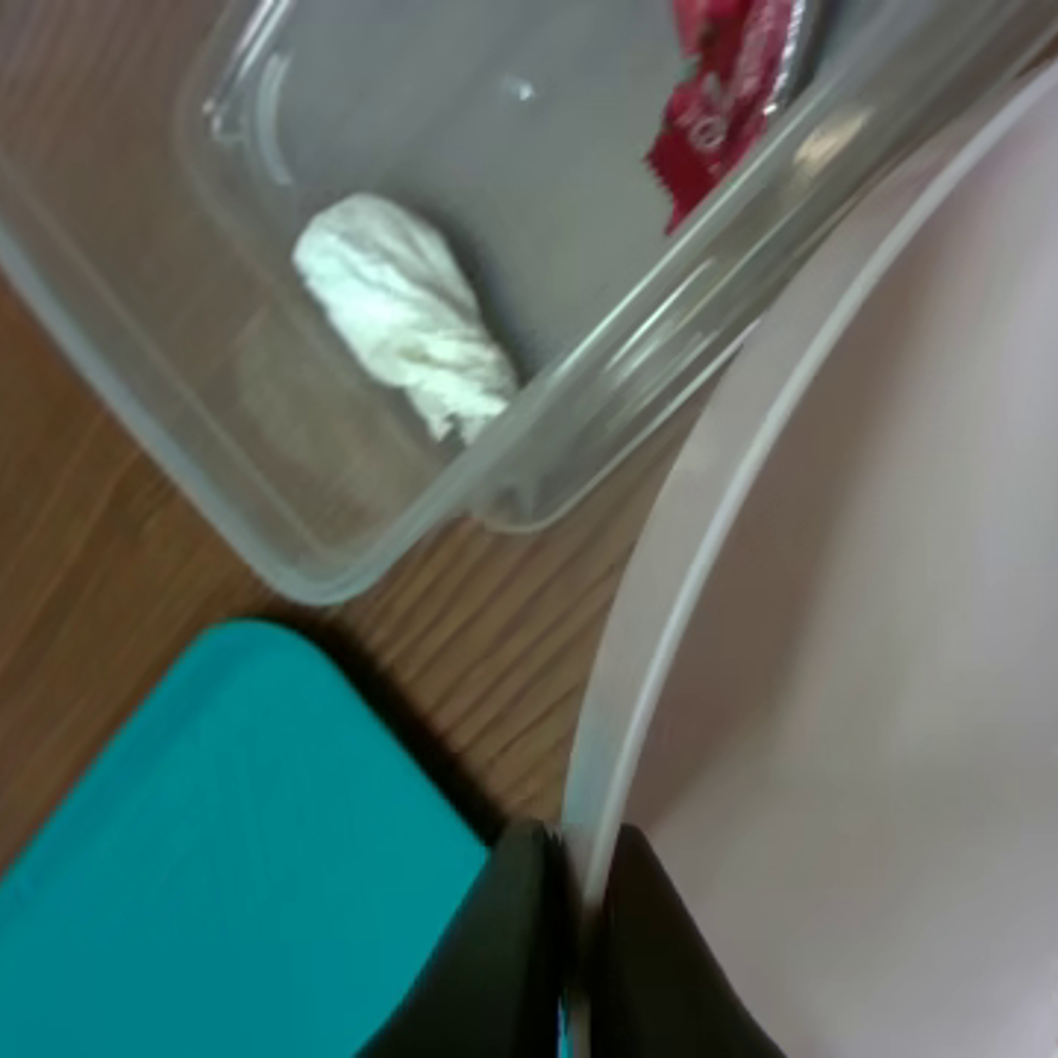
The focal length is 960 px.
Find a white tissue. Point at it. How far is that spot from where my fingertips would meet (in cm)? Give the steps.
Where the fingertips would meet: pixel (568, 875), depth ≈ 9.5 cm
White tissue: pixel (374, 260), depth ≈ 26.7 cm
Ahead = object depth - fingertip depth = 26.7 - 9.5 = 17.2 cm
Right of the fingertips ≈ -5.5 cm
Down from the fingertips ≈ -10.9 cm
Straight-line distance = sqrt(ahead^2 + right^2 + down^2) = sqrt(17.2^2 + (-5.5)^2 + (-10.9)^2) = 21.1 cm
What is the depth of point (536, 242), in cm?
28.0
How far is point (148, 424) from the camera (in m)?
0.222
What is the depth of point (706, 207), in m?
0.165
